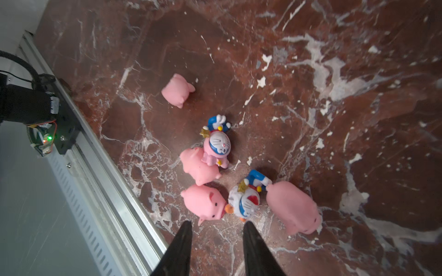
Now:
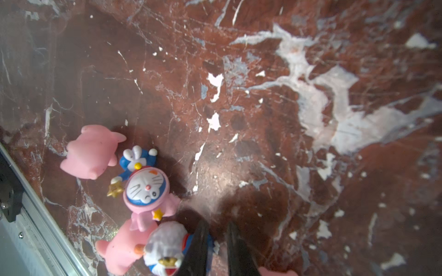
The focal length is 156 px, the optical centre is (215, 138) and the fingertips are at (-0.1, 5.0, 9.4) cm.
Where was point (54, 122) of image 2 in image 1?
[132, 77]
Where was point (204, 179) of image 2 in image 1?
[249, 116]
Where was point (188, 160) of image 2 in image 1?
[239, 105]
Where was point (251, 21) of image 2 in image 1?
[293, 30]
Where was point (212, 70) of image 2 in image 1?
[265, 53]
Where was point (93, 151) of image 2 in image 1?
[183, 86]
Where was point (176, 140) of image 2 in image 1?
[233, 92]
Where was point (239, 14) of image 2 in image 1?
[287, 25]
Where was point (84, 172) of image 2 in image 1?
[176, 96]
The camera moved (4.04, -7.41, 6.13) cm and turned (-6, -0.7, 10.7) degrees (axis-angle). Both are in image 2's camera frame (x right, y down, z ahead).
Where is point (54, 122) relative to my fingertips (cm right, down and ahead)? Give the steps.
Match in image 1: (132, 77)
Lens distortion: small
Without the rotation = (132, 77) rotated by (6, 0.7, -10.7) degrees = (119, 75)
Disparity in x = 119 - 54 = 65 px
Pixels from centre = 119 - 215 = -96 px
Depth = (focal length * move right - pixels from centre * move ahead) / disparity = (156 * 4.04 - (-96) * 6.13) / 65 = (630.24 - (-588.48)) / 65 = 1218.72 / 65 = 18.7 cm
Right of the camera = (x - centre x) * depth / focal length = (54 - 215) * 18.7 / 156 = -19.3 cm
Down from the camera = (y - centre y) * depth / focal length = (122 - 138) * 18.7 / 156 = -1.9 cm
From the fingertips = (right, down, depth) - fingertips = (-19.3, -1.9, 18.7) - (-0.1, 5.0, 9.4) = (-19.2, -6.9, 9.3) cm
Between the fingers? no
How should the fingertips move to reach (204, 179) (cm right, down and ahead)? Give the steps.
Match in image 1: (249, 116)
Lens distortion: small
Without the rotation = (249, 116) rotated by (6, 0.7, -10.7) degrees = (245, 93)
Disparity in y = 93 - 179 = -86 px
Pixels from centre = 93 - 138 = -45 px
Depth = (focal length * move down - pixels from centre * move ahead) / disparity = (156 * (-7.41) - (-45) * 6.13) / (-86) = (-1155.96 - (-275.85)) / (-86) = -880.11 / (-86) = 10.2 cm
Right of the camera ≈ -0.7 cm
Down from the camera ≈ 2.5 cm
From the fingertips = (right, down, depth) - fingertips = (-0.7, 2.5, 10.2) - (-0.1, 5.0, 9.4) = (-0.6, -2.5, 0.8) cm
Between the fingers? no
